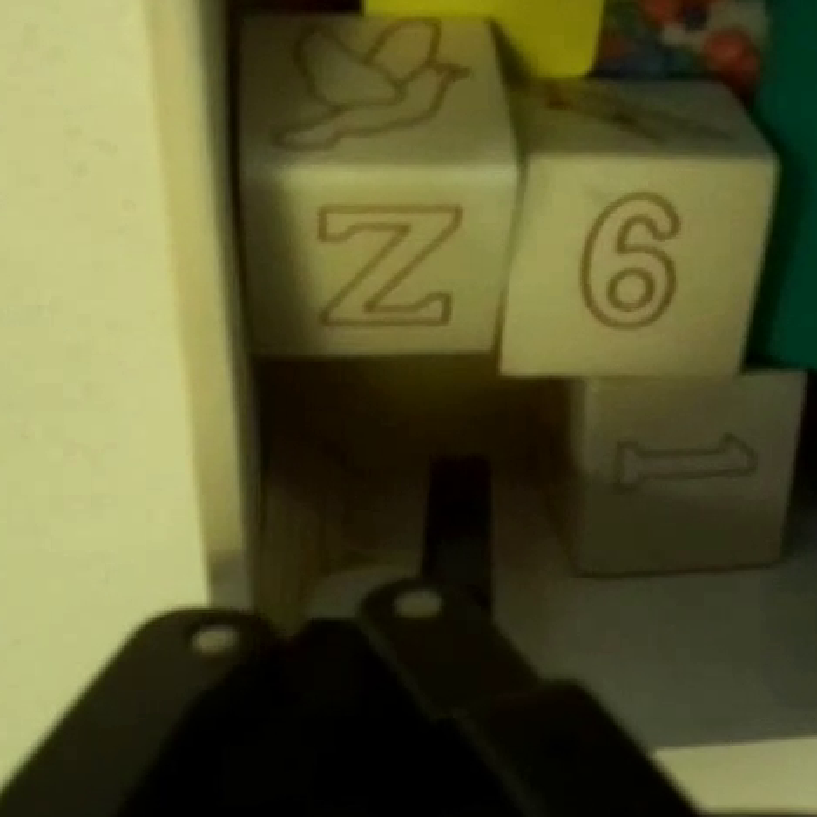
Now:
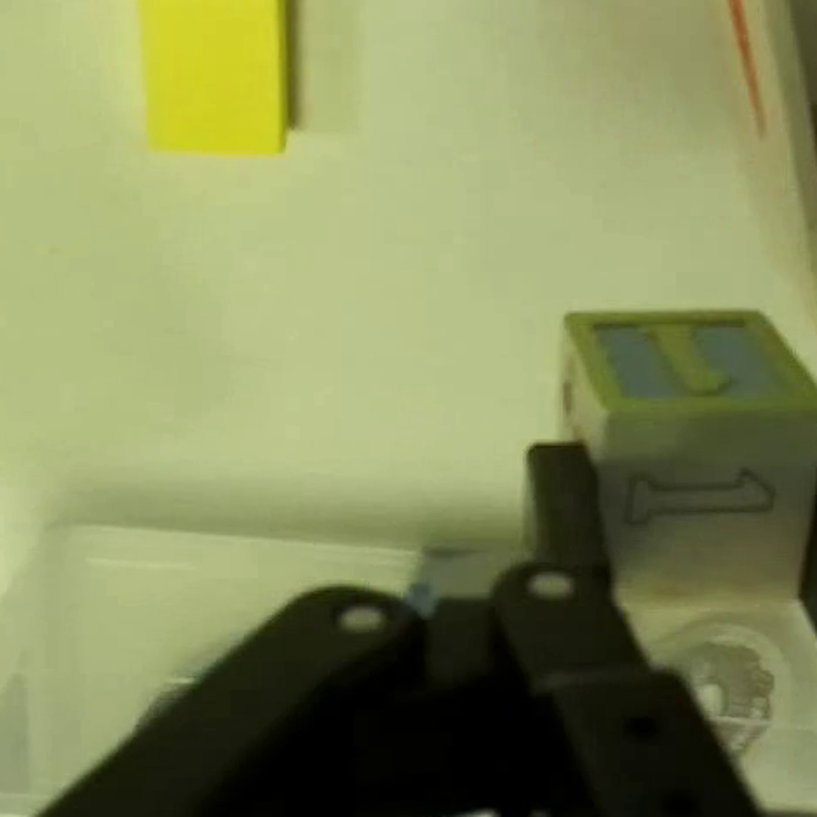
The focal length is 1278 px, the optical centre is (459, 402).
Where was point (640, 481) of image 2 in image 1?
moved
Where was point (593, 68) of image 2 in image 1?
[4, 230]
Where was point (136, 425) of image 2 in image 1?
out of view
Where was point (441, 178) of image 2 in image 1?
out of view
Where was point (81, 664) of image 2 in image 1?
out of view
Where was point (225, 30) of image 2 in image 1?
out of view
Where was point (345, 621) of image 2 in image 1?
on the gripper
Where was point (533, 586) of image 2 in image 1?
on the gripper
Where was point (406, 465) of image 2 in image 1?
out of view
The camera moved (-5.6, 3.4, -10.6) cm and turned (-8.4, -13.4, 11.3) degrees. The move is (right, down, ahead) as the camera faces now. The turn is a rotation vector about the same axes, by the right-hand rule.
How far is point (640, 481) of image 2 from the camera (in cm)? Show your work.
Same point in image 1: it moved, so can't triangulate
Depth ≈ 15.9 cm
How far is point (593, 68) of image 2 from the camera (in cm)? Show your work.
Same point in image 1: (4, 230)
Lens distortion: small
Without the rotation = (4, 230) rotated by (8.4, 13.4, -11.3) degrees = (270, 112)
Parallax in x = 270 - 593 = -323 px
Pixels from centre = 270 - 459 = -189 px
Depth = (focal length × move right - pixels from centre × move ahead) / parallax = (1278 × (-5.6) - (-189) × (-10.6)) / (-323) = (-7156.8 - 2003.4) / (-323) = -9160.2 / (-323) = 28.4 cm
